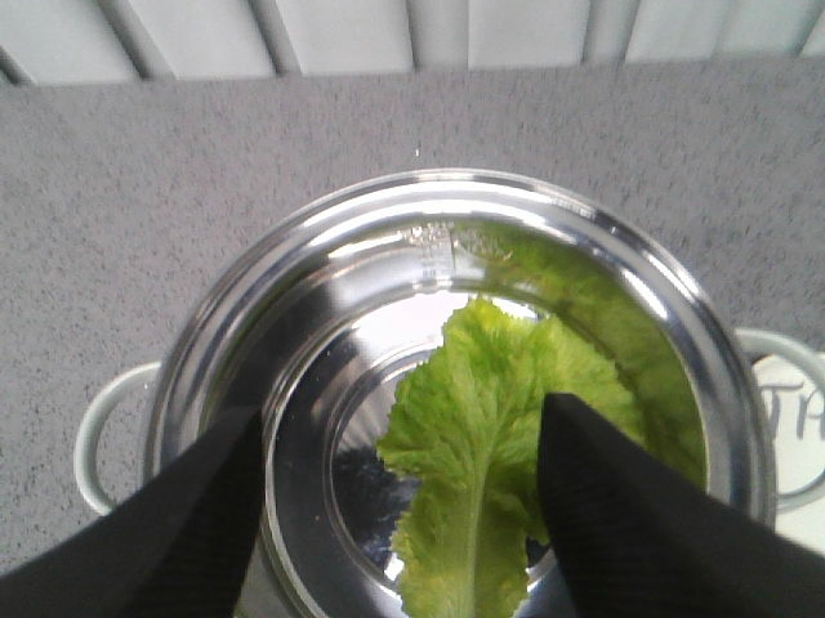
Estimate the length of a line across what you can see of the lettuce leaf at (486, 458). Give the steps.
Real size ≈ 14.2 cm
Endpoints: (401, 574), (578, 335)
Size in pixels = sqrt((578 - 401)^2 + (574 - 335)^2) = 297 px
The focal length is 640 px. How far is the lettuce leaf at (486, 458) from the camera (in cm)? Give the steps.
Distance = focal length * real size / size in pixels = 640 * 14.2 / 297 = 30.6 cm
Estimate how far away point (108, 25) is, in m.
0.527
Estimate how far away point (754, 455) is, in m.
0.231
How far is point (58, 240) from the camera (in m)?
0.492
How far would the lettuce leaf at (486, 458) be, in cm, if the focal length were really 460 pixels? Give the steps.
Distance = focal length * real size / size in pixels = 460 * 14.2 / 297 = 22.0 cm
